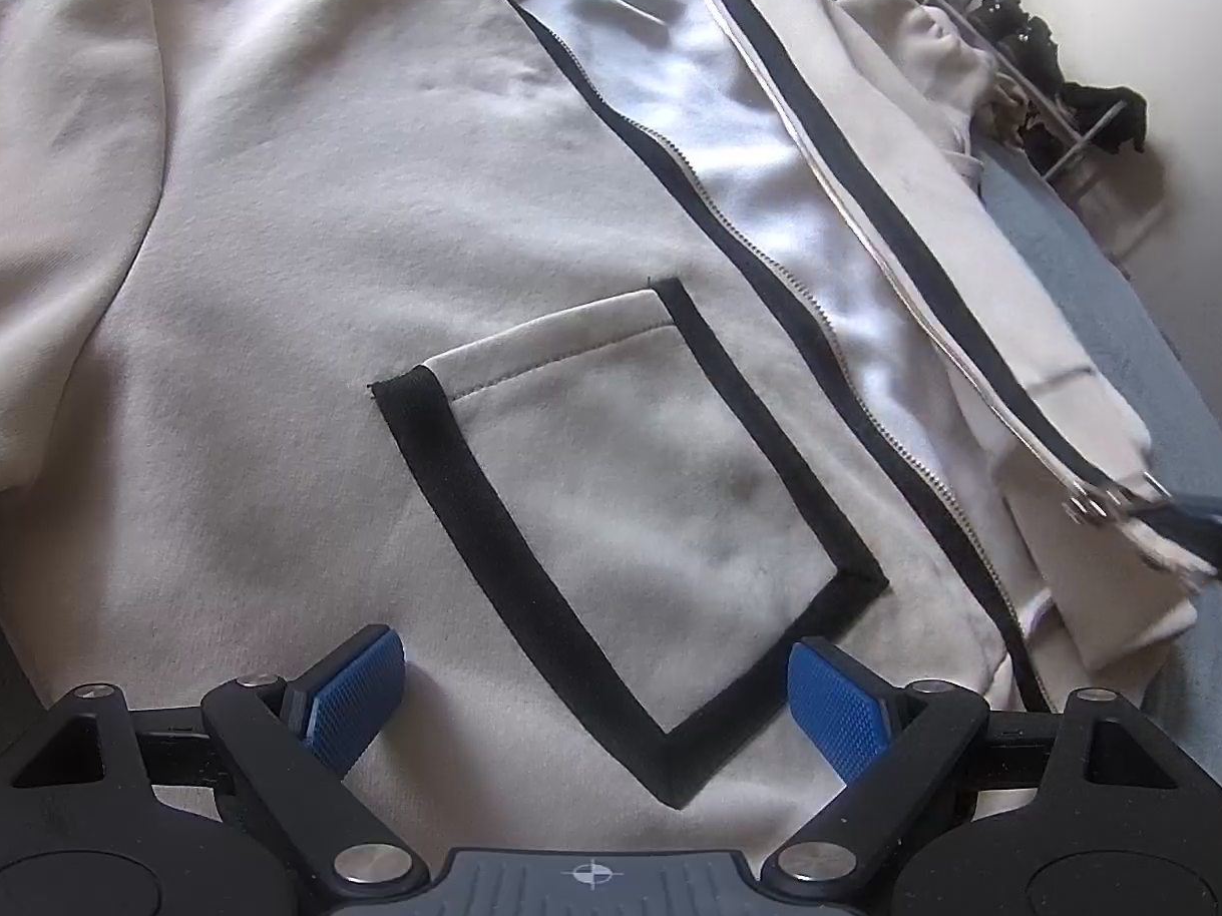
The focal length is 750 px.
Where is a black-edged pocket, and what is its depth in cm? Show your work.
Pixel: (634, 513)
Endpoints: (505, 331), (776, 714)
Size in pixels = sqrt((776 - 505)^2 + (714 - 331)^2) = 469 px
Actual size: about 11.8 cm
Depth = focal length * actual size / size in pixels = 750 * 11.8 / 469 = 18.9 cm
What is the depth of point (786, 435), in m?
0.226
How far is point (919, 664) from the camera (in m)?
0.202
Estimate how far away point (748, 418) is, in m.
0.219
